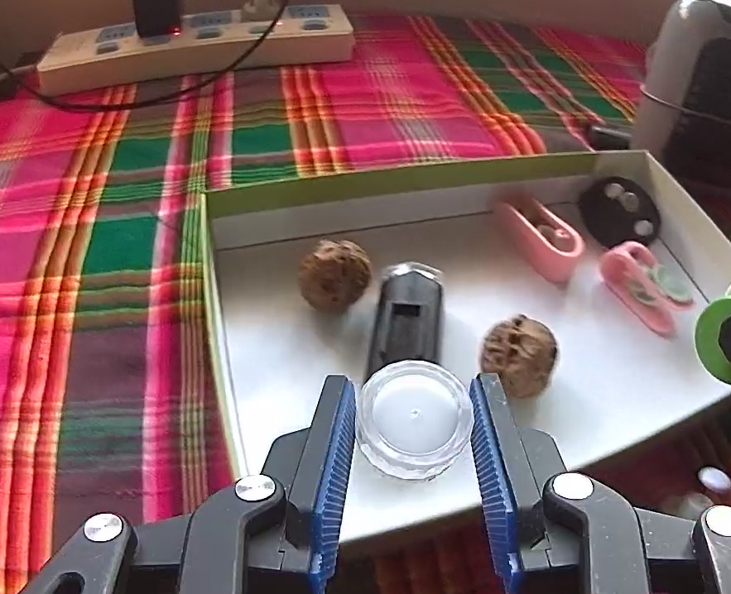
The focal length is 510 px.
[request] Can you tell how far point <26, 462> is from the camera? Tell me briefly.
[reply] The camera is 15.6 cm from point <26, 462>.
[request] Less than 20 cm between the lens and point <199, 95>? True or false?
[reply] False.
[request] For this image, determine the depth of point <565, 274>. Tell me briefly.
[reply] The depth is 22.6 cm.
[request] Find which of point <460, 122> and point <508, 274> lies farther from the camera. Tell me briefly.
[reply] Point <460, 122> is the farther one.
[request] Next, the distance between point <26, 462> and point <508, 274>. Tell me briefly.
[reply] Estimated: 22.4 cm.
